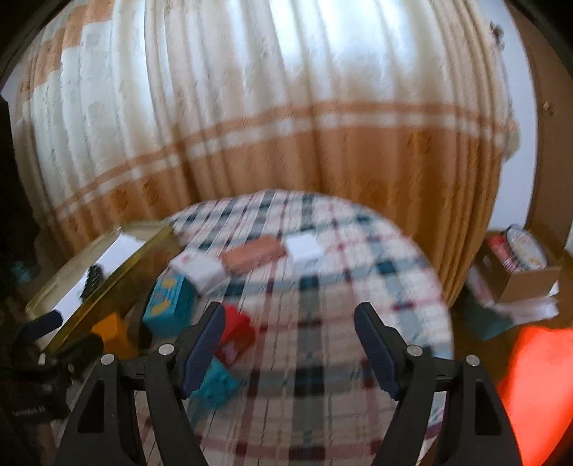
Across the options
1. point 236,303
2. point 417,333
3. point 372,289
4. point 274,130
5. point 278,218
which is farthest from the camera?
point 274,130

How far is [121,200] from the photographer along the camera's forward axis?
22.99 inches

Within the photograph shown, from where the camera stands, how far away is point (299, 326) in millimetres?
177

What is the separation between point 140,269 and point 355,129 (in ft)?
1.787

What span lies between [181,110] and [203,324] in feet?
1.815

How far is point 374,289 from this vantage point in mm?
189

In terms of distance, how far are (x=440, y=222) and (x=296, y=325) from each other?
0.549m

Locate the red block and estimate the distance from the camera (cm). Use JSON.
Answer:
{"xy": [238, 332], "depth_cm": 15.5}

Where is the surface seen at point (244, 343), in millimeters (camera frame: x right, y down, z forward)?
(-36, 77, 161)

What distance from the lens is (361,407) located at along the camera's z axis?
10.4cm

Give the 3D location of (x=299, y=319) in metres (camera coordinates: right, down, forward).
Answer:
(0.009, 0.063, 0.184)

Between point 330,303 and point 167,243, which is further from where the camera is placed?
point 167,243

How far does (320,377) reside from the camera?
0.431ft

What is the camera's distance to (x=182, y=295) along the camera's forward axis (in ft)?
0.655

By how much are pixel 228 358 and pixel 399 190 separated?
1.931 feet

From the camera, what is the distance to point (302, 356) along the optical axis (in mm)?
151

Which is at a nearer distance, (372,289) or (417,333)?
(417,333)

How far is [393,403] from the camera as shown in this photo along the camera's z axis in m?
0.100
